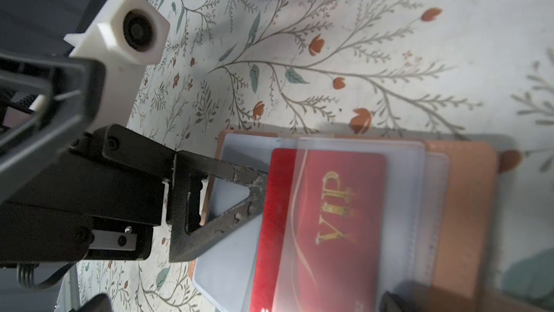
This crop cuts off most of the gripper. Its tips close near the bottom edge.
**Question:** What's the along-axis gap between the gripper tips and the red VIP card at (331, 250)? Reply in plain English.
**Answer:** 21 mm ahead.

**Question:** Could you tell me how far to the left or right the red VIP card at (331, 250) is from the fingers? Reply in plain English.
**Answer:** 35 mm right to line up with the red VIP card at (331, 250).

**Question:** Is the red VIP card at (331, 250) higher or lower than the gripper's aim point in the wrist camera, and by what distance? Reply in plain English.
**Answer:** Should be 5 mm up.

